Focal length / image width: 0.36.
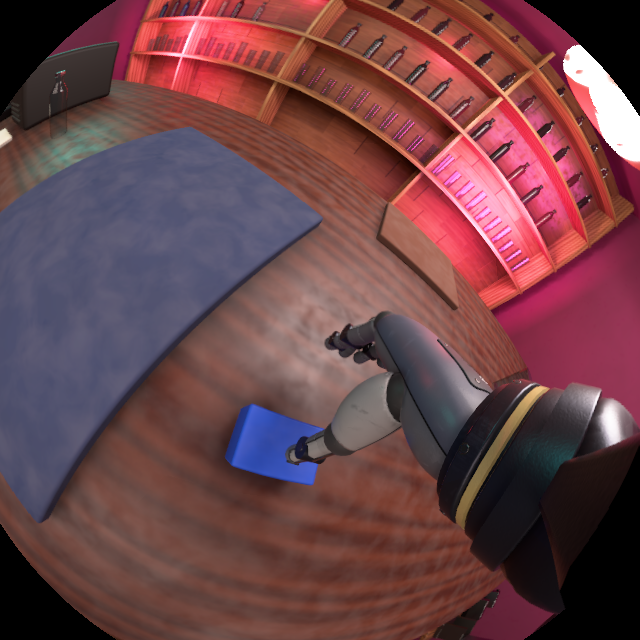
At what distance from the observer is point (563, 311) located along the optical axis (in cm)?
126.0

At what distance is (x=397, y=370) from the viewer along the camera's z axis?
9.7 cm

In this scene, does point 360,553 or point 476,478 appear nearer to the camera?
point 476,478

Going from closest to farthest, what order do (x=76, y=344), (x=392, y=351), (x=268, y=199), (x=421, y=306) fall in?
(x=392, y=351) < (x=76, y=344) < (x=268, y=199) < (x=421, y=306)

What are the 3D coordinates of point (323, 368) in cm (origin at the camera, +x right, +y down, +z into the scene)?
(0.5, 6.4, 29.6)

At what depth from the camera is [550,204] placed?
115.3 cm

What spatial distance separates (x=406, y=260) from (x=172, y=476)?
1.998ft

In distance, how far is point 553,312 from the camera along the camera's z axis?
1.372 m

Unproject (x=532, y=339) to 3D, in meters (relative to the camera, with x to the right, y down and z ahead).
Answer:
(2.033, 0.187, 1.511)

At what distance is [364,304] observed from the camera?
15.50 inches

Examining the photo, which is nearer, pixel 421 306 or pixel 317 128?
pixel 421 306

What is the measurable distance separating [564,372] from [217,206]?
2.354 meters

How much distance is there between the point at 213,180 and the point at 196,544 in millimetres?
501

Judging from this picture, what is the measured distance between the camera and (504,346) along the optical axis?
798 millimetres

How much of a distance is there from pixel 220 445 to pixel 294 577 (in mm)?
195

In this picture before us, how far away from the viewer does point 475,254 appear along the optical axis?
1.932 meters

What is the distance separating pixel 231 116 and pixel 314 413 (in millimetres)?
906

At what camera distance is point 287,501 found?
0.640ft

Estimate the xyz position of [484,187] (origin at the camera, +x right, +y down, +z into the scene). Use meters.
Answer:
(1.467, -1.181, 1.421)

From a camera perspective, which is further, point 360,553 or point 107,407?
point 360,553

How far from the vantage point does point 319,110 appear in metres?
1.416

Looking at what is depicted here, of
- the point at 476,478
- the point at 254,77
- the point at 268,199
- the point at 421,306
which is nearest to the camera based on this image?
the point at 476,478

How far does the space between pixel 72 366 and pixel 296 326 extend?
10.82 inches
